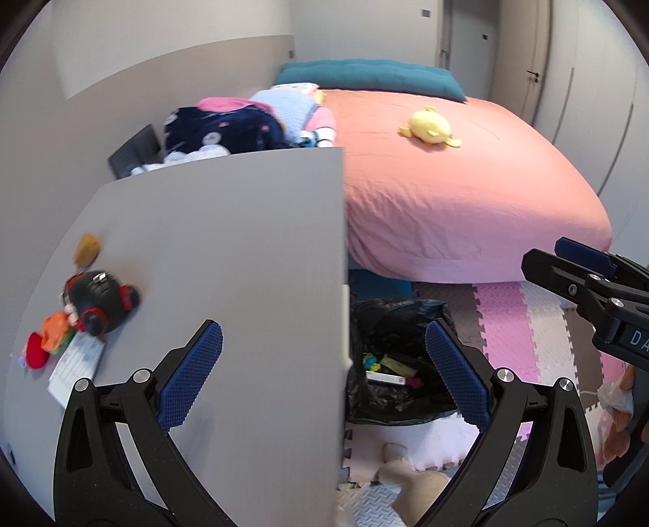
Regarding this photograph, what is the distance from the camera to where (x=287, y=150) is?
1.030 feet

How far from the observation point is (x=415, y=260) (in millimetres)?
846

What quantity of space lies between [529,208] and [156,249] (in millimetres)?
1046

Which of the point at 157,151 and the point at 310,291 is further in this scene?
the point at 157,151

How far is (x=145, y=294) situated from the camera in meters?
0.179

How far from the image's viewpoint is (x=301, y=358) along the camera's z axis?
0.480 feet

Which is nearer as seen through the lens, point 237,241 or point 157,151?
point 237,241

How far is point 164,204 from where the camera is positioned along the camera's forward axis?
0.263 metres

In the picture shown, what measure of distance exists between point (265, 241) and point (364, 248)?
25.09 inches

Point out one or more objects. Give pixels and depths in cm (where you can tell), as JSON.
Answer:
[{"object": "black trash bag", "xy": [389, 324], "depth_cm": 75.3}, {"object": "grey dresser", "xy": [227, 243], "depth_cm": 21.1}, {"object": "yellow plush", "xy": [430, 127], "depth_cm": 83.0}, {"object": "pink cover", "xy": [446, 194], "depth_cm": 70.6}, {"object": "paper slip", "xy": [77, 365]}]

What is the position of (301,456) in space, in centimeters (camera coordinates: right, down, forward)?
(-1.4, 11.0, 10.7)

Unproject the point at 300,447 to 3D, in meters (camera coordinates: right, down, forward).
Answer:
(-0.014, 0.106, 0.111)

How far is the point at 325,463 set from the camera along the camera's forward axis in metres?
0.104

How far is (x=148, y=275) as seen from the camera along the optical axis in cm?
19.2

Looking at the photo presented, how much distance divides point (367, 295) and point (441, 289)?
1.073 feet

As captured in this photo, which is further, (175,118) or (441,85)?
(441,85)

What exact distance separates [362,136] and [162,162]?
2.405 ft

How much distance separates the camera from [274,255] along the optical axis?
0.656 ft
